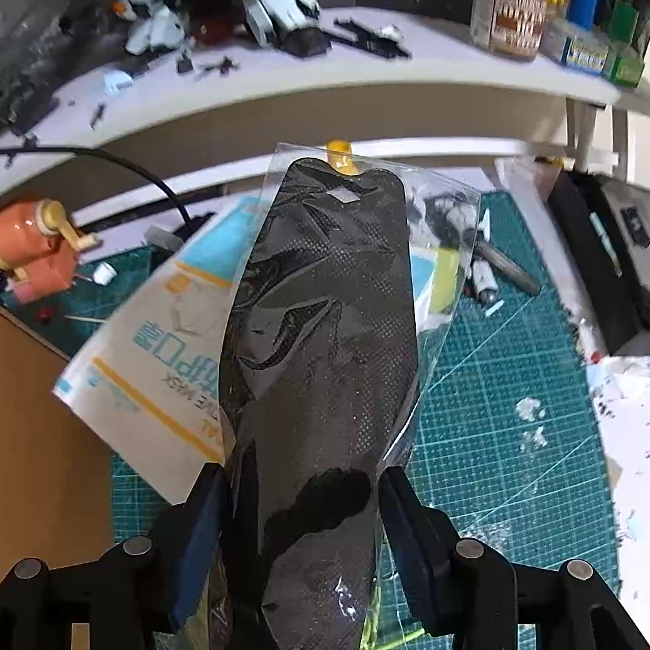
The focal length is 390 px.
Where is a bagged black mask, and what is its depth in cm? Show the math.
Location: (317, 376)
Opposite edges: (223, 421), (394, 429)
Apparent size = √((394 - 223)² + (429 - 421)²) = 171 px
Actual size ≈ 5.3 cm
Distance = focal length · actual size / apparent size = 390 · 5.3 / 171 = 12.1 cm
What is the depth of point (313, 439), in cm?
11.1
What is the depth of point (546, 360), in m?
0.25
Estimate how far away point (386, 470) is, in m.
0.11
